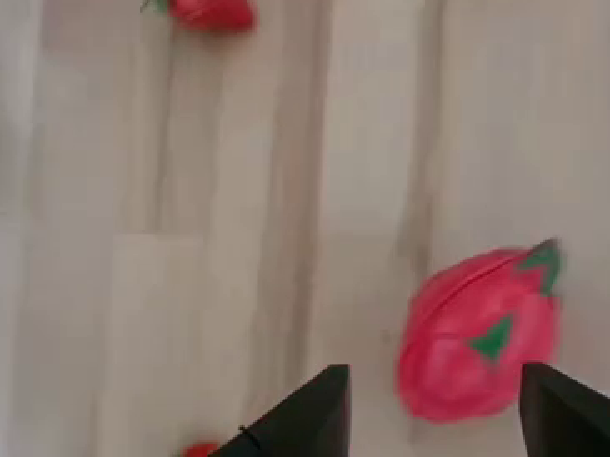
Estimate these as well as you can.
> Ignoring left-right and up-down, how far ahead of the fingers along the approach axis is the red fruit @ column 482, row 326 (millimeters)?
56mm.
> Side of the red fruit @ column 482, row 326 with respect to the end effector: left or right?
Right.
